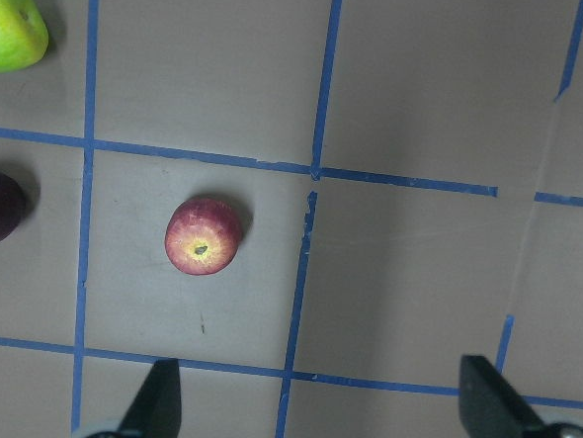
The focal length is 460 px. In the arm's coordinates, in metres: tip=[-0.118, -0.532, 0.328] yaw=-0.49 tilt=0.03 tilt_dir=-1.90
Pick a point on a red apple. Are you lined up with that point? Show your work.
Red apple: pixel (203, 237)
Spot straight below the gripper: (293, 209)
Offset right in the image ≈ -0.087 m
Offset up in the image ≈ -0.015 m
Image right, in the arm's axes = (cos(yaw), sin(yaw)) = (cos(-0.49), sin(-0.49)) = (0.882, -0.471)
Image up, in the arm's axes = (-sin(yaw), cos(yaw)) = (0.471, 0.882)
Move = offset right × image right + offset up × image up = -0.087 × (0.882, -0.471) + (-0.015) × (0.471, 0.882) = (-0.084, 0.028) m
Goal = tip + move = (-0.118, -0.532) + (-0.084, 0.028) = (-0.202, -0.504) m
Length of the move = √((-0.084)² + 0.028²) = 0.089 m
Lined up (within 0.02 m)? 0.089 ≥ 0.02, so no
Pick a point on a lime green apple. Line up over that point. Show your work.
Lime green apple: pixel (5, 33)
Spot straight below the gripper: (293, 209)
Offset right in the image ≈ -0.248 m
Offset up in the image ≈ 0.172 m
Image right, in the arm's axes = (cos(yaw), sin(yaw)) = (cos(-0.49), sin(-0.49)) = (0.882, -0.471)
Image up, in the arm's axes = (-sin(yaw), cos(yaw)) = (0.471, 0.882)
Move = offset right × image right + offset up × image up = -0.248 × (0.882, -0.471) + 0.172 × (0.471, 0.882) = (-0.138, 0.269) m
Goal = tip + move = (-0.118, -0.532) + (-0.138, 0.269) = (-0.256, -0.263) m
Length of the move = √((-0.138)² + 0.269²) = 0.302 m
Lined up before moving (within 0.02 m)? 0.302 ≥ 0.02, so no
